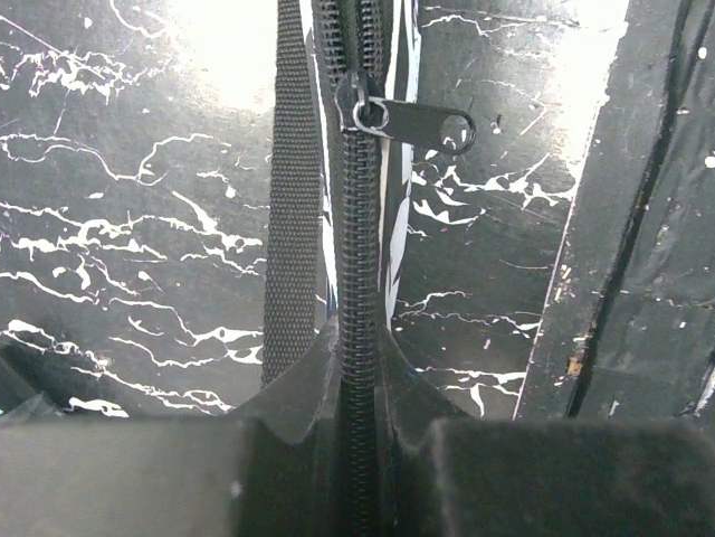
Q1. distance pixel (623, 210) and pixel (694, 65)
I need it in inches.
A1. 3.0 inches

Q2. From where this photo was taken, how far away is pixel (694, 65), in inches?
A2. 9.1 inches

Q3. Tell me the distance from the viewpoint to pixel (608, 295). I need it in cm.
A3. 27.6 centimetres

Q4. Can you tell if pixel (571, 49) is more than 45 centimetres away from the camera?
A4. Nope

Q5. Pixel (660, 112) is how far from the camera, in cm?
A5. 24.1 centimetres

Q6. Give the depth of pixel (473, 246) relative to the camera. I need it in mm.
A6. 277 millimetres

